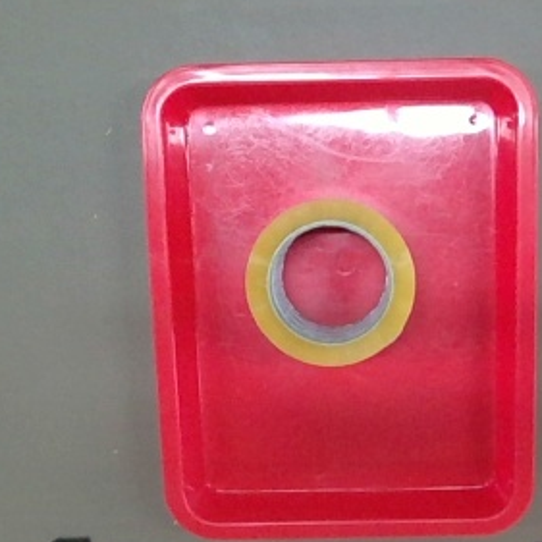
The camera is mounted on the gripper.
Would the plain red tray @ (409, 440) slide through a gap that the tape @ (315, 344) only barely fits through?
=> no
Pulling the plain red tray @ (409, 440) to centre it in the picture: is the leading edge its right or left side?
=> left
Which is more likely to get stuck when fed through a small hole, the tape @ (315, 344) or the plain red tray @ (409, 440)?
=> the plain red tray
